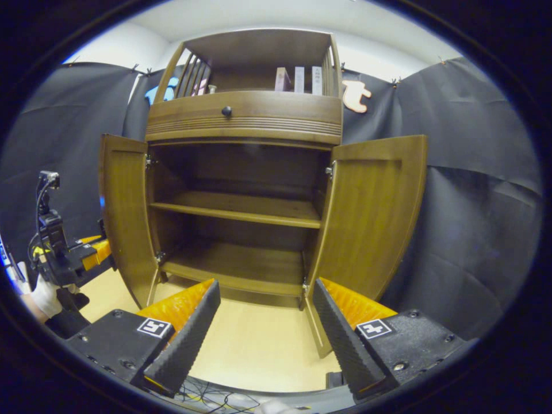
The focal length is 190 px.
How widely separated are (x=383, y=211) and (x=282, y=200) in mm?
492

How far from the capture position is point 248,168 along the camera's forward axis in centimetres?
77.7

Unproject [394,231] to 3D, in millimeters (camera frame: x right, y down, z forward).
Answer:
(152, 34, 199)

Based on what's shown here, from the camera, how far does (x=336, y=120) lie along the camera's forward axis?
39.3 centimetres

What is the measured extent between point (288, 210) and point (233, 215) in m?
0.180

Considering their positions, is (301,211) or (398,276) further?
(398,276)

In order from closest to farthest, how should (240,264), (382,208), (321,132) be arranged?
(382,208)
(321,132)
(240,264)

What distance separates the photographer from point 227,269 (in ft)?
2.113

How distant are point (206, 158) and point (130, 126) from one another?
21.18 inches

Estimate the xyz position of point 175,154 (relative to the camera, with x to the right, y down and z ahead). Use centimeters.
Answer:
(-38.4, -23.4, 60.5)

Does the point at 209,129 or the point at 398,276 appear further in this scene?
the point at 398,276

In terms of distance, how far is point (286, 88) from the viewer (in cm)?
61.1

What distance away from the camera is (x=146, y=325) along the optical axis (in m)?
0.057

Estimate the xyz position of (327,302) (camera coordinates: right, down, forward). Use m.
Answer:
(0.037, 0.075, 0.108)

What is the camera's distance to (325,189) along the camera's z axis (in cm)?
47.8

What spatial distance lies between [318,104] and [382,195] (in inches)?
12.51

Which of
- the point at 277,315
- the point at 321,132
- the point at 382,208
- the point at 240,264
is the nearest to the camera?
the point at 382,208

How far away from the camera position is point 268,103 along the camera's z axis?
1.303 ft

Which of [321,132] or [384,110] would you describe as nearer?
[321,132]

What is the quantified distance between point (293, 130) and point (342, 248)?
1.058 feet

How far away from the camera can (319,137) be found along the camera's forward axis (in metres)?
0.404

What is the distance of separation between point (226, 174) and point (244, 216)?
38.6cm

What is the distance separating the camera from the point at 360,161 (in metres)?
0.296
